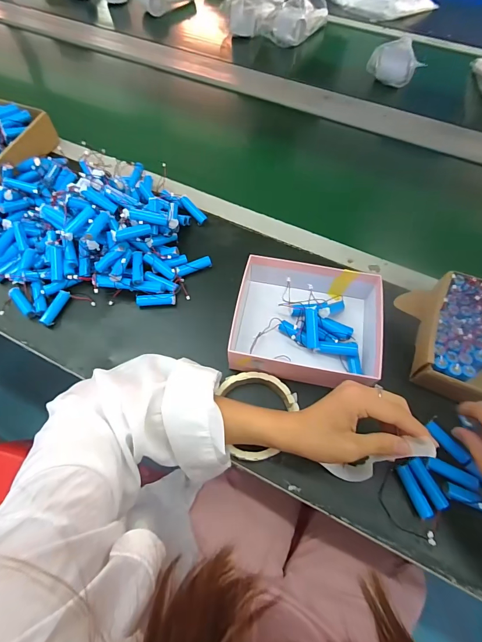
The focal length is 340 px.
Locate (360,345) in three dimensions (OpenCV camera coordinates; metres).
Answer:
(0.150, 0.031, 0.428)

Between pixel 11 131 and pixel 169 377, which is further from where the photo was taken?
pixel 11 131

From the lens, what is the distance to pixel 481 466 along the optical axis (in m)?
0.301

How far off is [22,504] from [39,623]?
79mm

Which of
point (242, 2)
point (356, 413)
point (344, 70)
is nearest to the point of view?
point (356, 413)

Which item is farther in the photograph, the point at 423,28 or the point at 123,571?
the point at 423,28

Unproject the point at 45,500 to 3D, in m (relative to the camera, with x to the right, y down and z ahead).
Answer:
(-0.133, 0.122, 0.230)

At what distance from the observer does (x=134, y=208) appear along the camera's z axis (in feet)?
1.487

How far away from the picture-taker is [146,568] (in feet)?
0.778

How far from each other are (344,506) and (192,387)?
0.643 ft

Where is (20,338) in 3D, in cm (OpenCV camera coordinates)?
(-28.0, 2.2, 43.1)

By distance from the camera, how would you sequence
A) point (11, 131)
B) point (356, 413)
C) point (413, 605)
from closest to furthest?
point (356, 413), point (413, 605), point (11, 131)

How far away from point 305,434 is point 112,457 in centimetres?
17.3

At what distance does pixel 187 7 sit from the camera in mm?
912

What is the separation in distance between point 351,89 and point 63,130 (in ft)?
4.585

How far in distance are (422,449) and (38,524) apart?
285 mm

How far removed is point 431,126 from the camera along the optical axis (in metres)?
1.023

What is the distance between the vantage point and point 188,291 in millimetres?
464

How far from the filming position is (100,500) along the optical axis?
0.259 m

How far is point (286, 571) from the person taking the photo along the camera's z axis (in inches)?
19.00

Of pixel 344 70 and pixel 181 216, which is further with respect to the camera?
pixel 344 70

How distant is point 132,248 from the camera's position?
469 mm

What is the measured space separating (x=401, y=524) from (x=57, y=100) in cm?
208.8
